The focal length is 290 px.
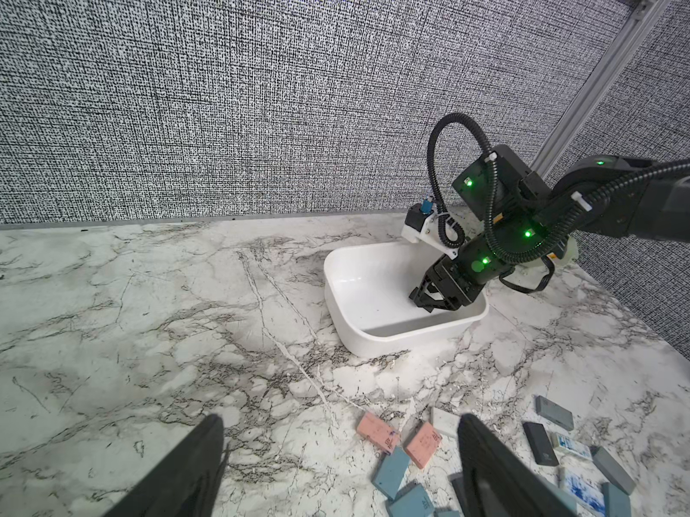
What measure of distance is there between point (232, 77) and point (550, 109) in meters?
0.733

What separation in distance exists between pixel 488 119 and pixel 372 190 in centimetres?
30.2

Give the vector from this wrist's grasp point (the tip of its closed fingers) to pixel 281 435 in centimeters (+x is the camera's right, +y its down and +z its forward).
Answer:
(-6.6, 12.7, 21.4)

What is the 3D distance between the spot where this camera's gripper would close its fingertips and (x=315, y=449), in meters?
0.257

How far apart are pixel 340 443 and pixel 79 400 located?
27.4 cm

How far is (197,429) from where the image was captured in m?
0.081

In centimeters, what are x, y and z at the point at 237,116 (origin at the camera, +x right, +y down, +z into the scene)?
(-17.7, -21.7, 47.3)

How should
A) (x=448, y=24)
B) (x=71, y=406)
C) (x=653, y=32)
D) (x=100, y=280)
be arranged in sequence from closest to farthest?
(x=71, y=406), (x=100, y=280), (x=448, y=24), (x=653, y=32)

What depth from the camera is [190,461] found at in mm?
72

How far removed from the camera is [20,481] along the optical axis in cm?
23.6

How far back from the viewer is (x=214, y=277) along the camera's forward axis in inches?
16.84

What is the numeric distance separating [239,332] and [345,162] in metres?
0.379

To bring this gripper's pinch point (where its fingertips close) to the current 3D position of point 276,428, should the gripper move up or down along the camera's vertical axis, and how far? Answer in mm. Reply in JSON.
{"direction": "down", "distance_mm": 123}

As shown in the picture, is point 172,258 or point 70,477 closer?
point 70,477

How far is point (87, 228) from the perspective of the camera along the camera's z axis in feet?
1.423

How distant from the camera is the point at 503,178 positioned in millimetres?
316

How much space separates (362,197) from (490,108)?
33.5 cm

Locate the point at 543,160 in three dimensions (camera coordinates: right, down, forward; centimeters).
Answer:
(54.5, -25.3, 82.2)

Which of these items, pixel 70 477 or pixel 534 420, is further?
pixel 534 420

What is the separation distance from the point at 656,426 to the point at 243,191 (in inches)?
29.41

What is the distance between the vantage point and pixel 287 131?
51.7cm

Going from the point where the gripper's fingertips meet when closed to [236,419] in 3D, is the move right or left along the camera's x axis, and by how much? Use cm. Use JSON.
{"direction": "left", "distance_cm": 11.5}

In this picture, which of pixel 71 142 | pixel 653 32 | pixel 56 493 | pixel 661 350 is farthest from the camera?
pixel 653 32

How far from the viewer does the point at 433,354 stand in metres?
0.428

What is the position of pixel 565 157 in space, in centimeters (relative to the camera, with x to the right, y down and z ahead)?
(58.5, -25.2, 79.7)

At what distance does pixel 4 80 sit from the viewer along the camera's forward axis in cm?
34.7
